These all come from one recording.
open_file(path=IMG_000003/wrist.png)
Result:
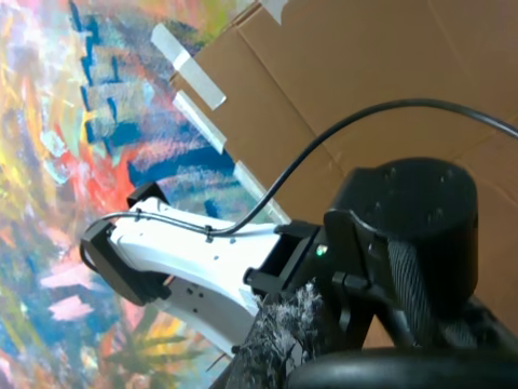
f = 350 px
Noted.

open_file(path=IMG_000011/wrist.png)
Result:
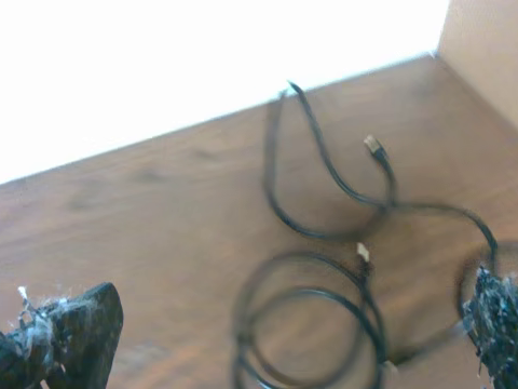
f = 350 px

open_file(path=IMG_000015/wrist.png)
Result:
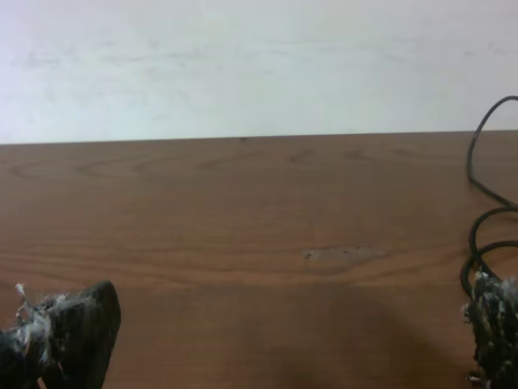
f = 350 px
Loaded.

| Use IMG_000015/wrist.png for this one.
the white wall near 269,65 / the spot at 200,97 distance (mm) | 132 |
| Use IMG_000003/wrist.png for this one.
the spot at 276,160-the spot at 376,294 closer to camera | spot at 376,294 |
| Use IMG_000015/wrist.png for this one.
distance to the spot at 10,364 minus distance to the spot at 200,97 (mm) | -540 |
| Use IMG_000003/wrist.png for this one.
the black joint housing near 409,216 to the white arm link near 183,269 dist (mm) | 211 |
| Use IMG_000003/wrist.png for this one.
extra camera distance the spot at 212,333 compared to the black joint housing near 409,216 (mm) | 259 |
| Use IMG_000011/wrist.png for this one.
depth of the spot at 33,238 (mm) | 459 |
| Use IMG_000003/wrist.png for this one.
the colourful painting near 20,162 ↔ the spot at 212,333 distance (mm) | 857 |
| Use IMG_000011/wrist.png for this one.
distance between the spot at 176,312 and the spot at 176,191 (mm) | 159 |
